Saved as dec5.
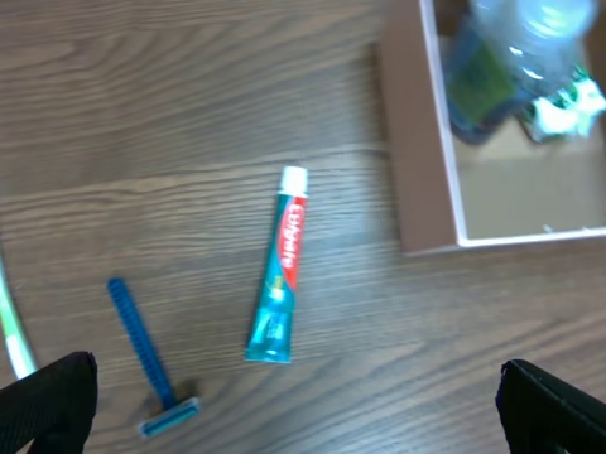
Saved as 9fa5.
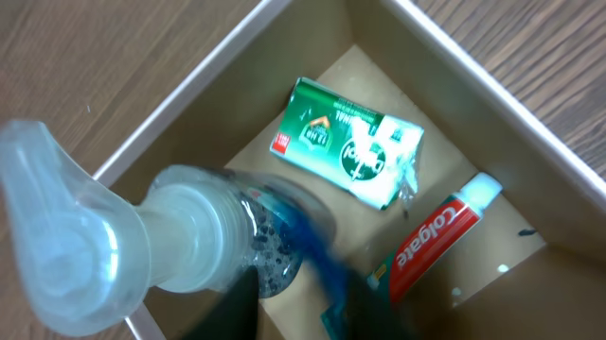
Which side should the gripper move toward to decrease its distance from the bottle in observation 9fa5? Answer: left
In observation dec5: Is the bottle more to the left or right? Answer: right
